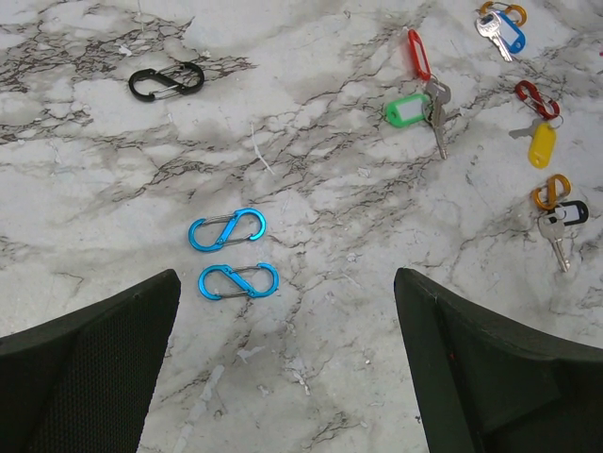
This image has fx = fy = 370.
between the spot at (529, 21) and the spot at (321, 279) which is further from camera
(A) the spot at (529, 21)
(B) the spot at (321, 279)
A

between the spot at (544, 57) and the spot at (327, 305) which is further from camera
(A) the spot at (327, 305)
(B) the spot at (544, 57)
B

between the spot at (291, 164) and the spot at (499, 217) which is further from camera
(A) the spot at (499, 217)
(B) the spot at (291, 164)
A

Need depth of the spot at (412, 222) from the camera.
(A) 292 mm
(B) 1127 mm
(C) 574 mm
A

distance the spot at (529, 21) and the spot at (321, 279)
(A) 1012 mm
(B) 217 mm
(C) 606 mm
(D) 362 mm
D

